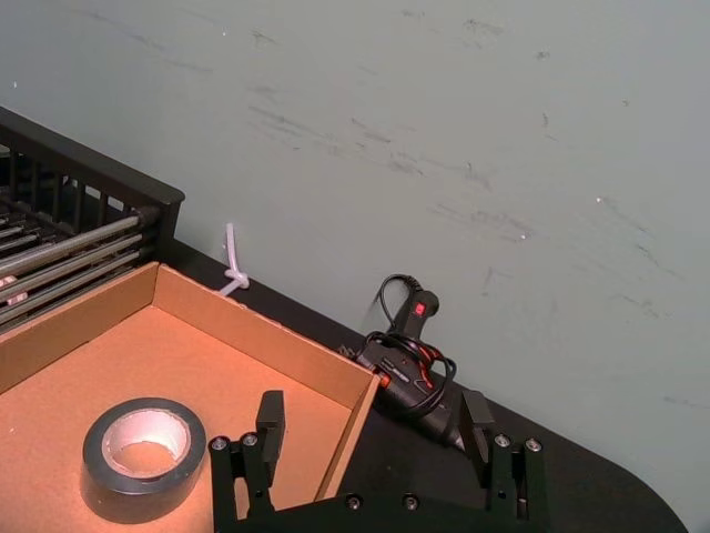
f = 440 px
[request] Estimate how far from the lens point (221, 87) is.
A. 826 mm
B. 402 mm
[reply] B
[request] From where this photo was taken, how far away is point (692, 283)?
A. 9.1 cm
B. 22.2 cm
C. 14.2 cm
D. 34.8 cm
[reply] D
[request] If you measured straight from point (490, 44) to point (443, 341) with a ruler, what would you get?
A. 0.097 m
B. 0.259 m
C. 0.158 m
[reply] B
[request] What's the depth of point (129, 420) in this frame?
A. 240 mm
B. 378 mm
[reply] A
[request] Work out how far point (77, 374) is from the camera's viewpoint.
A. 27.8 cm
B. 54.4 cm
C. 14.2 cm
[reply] A
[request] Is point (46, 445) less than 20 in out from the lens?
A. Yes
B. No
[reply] A
